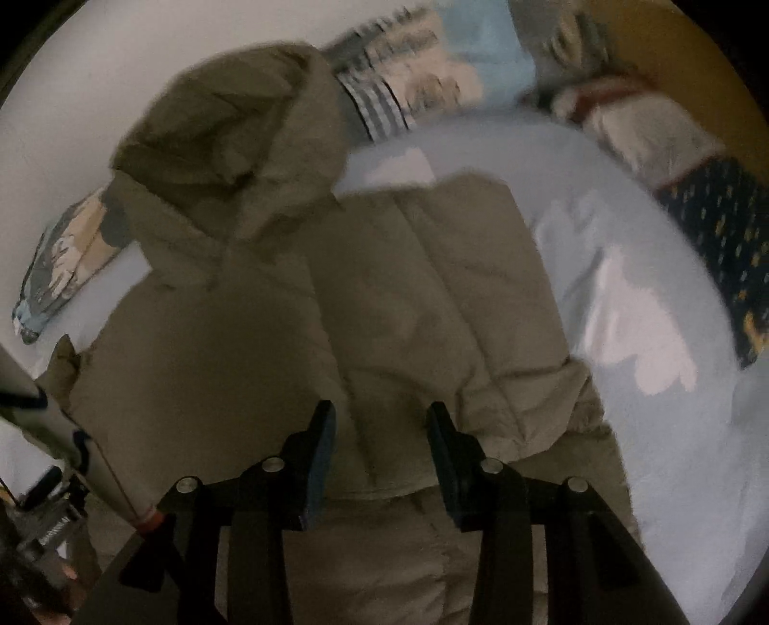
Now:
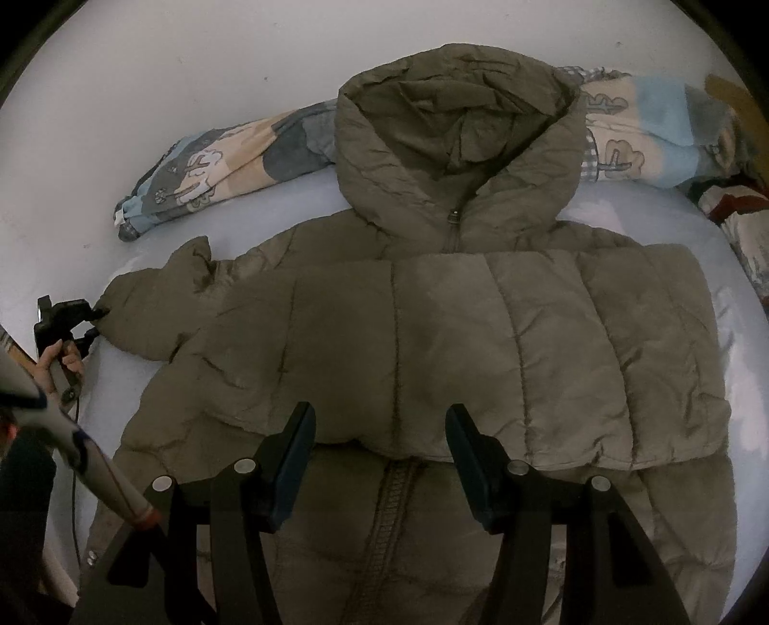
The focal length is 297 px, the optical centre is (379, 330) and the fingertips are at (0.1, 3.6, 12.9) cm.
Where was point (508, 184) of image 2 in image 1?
[261, 188]
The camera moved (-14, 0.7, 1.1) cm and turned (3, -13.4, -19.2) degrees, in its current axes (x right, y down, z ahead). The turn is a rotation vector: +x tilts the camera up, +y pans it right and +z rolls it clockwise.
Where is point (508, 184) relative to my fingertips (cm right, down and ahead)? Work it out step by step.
In image 1: (261, 188)
Lens distortion: too large to triangulate
Depth ≈ 26.0 cm
Right of the camera ≈ 13.4 cm
Down from the camera ≈ -15.2 cm
From the fingertips = (right, down, depth) - fingertips = (13.4, -15.2, 26.0) - (0.1, 3.6, 12.9) = (13.3, -18.8, 13.1) cm
Between the fingers? no
